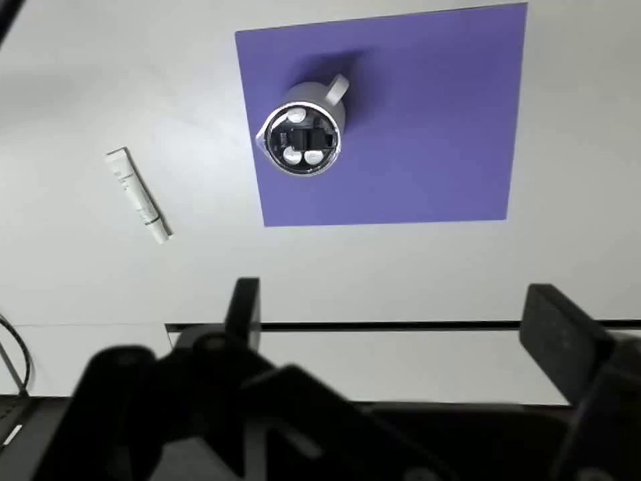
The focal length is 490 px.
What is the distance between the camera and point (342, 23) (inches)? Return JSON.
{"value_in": 22.0}
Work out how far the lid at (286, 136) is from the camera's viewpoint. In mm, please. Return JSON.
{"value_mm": 538}
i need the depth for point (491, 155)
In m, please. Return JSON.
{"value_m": 0.618}
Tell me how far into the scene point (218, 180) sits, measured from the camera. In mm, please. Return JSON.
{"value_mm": 670}
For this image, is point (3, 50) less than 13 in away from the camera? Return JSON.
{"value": false}
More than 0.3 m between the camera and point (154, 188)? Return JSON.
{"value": true}
